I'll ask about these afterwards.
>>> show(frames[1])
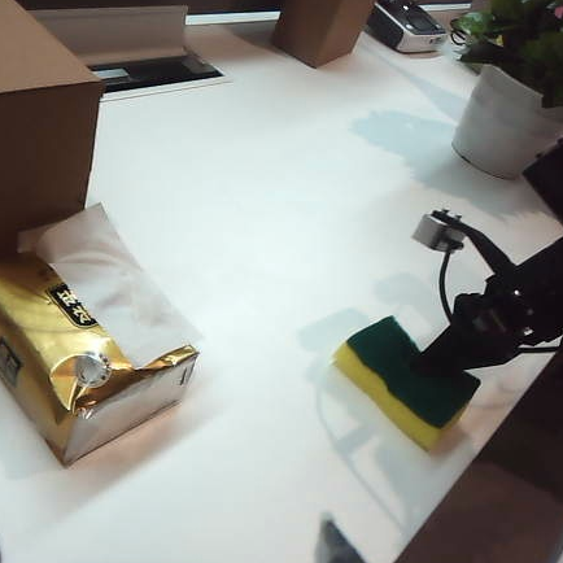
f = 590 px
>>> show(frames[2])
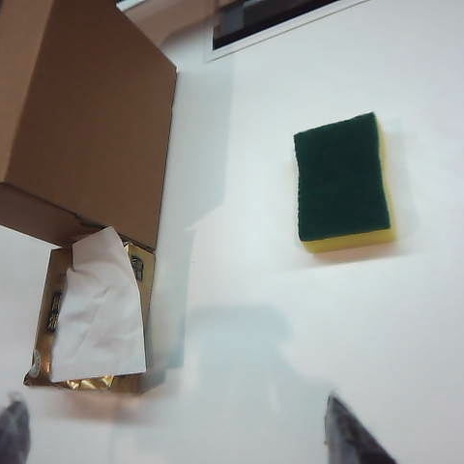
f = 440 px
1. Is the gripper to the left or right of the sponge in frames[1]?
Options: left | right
left
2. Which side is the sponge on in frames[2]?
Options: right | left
right
